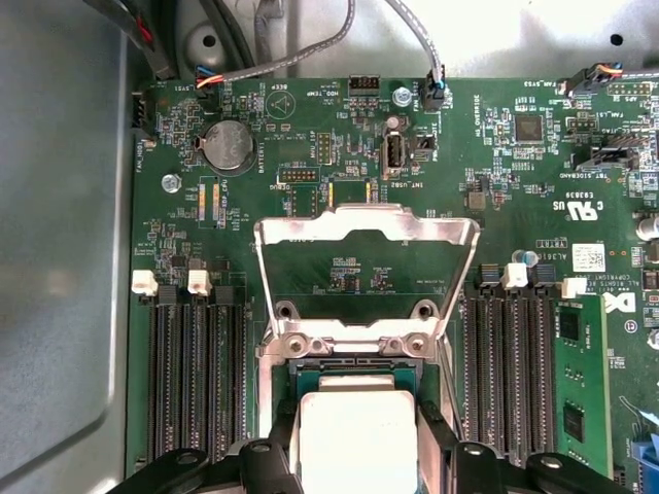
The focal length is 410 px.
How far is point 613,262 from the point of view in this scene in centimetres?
16.4

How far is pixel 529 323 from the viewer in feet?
0.516

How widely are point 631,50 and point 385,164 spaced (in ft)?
0.429

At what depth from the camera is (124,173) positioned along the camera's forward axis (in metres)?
0.163

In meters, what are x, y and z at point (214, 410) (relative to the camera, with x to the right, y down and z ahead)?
(-0.044, 0.061, 0.157)

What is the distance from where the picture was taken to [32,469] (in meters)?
0.114

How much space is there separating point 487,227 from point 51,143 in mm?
157

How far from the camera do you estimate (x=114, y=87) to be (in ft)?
0.521

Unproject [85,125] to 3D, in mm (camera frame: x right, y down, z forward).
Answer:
(-85, -45, 141)

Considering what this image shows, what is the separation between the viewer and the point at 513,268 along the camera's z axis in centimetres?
14.6

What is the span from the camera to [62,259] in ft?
0.422

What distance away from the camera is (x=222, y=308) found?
160mm

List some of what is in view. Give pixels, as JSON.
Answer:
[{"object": "cpu cover", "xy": [366, 217]}]

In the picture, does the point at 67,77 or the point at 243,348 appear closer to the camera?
the point at 67,77

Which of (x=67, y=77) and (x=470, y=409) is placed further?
(x=470, y=409)

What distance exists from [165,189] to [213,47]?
2.84 inches

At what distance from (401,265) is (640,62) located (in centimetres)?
14.6
